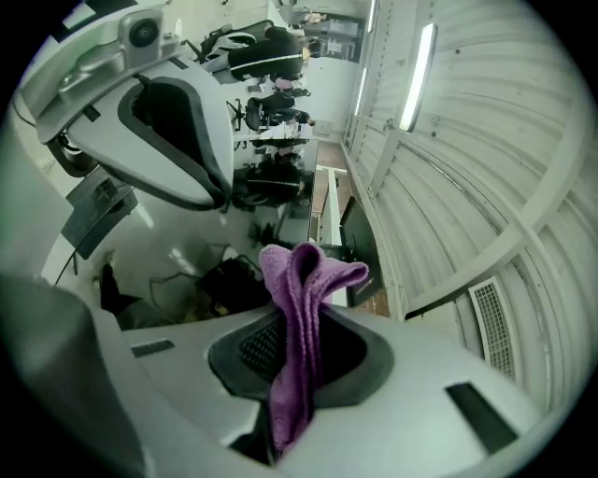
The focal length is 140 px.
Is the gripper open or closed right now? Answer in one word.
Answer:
Closed
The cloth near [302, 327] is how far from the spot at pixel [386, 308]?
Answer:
About 4.2 ft apart.
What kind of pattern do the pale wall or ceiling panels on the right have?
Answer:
Ridged, with parallel lines
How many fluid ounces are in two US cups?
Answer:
16 fluid ounces
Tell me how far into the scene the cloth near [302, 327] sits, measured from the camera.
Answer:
The depth is 0.3 ft.
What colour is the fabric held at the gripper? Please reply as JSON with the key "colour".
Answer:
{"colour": "purple"}
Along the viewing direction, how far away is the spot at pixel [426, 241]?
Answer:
Close to 3.4 ft.
